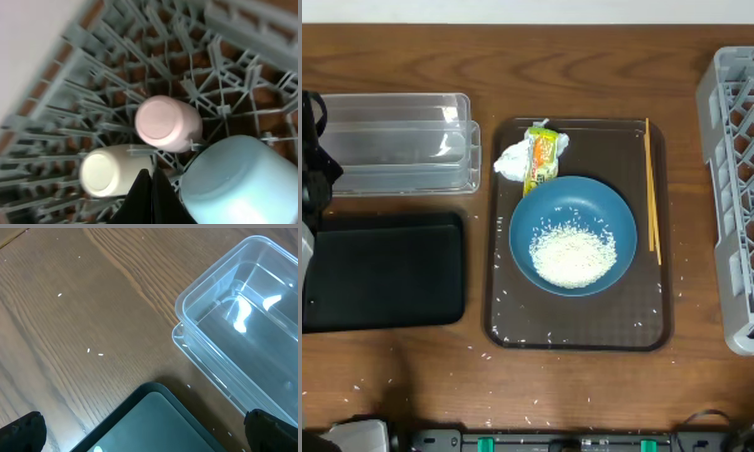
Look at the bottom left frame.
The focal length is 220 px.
Say whether the shallow black tray at (155, 435) is left of the gripper. (yes/no)
No.
How much up-down offset separates the shallow black tray at (155, 435) from the TCP's approach line in the tool frame?
163 millimetres down.
Please estimate how far the shallow black tray at (155, 435) lies ahead of the gripper tips along its pointing axis.
Approx. 136 millimetres.
